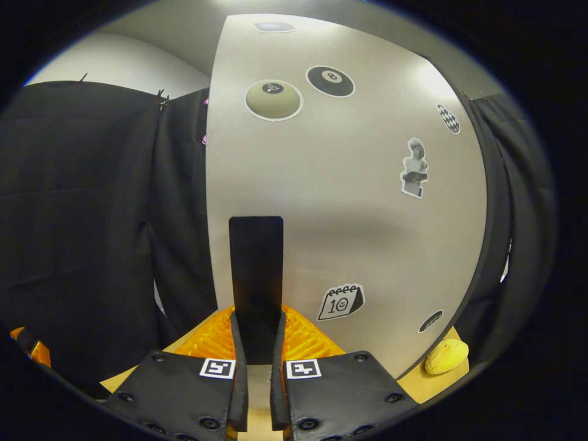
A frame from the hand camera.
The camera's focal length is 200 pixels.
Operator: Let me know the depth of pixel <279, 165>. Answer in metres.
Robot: 0.142
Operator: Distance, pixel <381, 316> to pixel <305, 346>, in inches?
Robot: 4.9
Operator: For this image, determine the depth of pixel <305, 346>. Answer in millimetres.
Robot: 89
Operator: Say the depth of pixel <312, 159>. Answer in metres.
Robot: 0.145
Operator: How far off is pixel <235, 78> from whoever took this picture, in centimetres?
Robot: 13.0
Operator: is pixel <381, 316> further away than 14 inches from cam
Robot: No
